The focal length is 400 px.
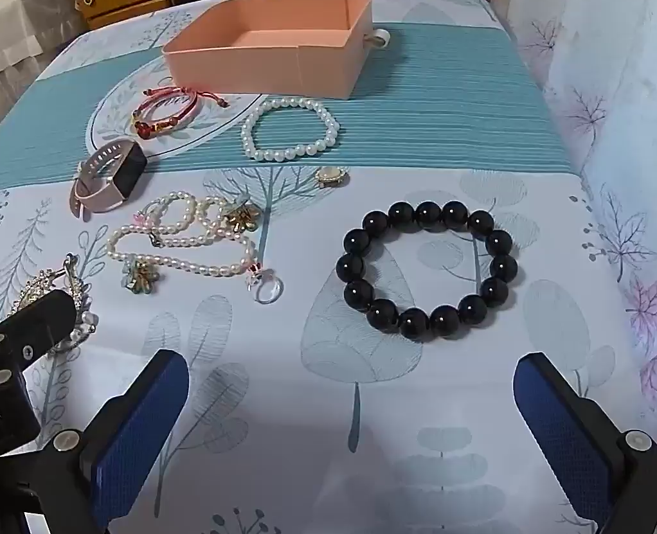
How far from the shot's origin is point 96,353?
0.666ft

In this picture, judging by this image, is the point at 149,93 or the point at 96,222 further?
the point at 149,93

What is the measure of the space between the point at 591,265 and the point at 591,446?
0.17 m

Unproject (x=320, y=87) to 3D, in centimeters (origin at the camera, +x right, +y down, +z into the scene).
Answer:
(-0.8, -14.2, 29.1)

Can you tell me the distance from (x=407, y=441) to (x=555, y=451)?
0.09 meters

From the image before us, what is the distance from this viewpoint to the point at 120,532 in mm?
149

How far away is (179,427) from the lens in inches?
7.01

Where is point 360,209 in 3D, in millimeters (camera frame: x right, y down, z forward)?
(19, -34, 236)

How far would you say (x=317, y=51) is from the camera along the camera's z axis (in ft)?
0.86

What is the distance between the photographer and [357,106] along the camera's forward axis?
0.950 ft

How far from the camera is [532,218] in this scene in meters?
0.22

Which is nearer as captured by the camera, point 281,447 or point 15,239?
point 281,447

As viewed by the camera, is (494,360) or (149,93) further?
(149,93)

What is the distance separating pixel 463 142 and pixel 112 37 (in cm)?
54.5

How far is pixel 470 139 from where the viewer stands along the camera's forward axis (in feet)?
0.85

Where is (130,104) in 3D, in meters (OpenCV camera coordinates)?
(-0.202, -0.161, 0.339)

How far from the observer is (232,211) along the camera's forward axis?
24.3 centimetres

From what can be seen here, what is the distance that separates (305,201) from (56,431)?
21.2 cm

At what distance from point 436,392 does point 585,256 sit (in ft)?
0.41

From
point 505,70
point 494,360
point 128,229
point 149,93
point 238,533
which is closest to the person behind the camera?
point 238,533

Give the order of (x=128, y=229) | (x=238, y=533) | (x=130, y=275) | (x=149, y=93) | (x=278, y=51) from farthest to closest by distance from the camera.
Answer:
(x=149, y=93) → (x=278, y=51) → (x=128, y=229) → (x=130, y=275) → (x=238, y=533)

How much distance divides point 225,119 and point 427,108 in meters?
0.16

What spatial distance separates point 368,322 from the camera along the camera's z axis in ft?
0.65
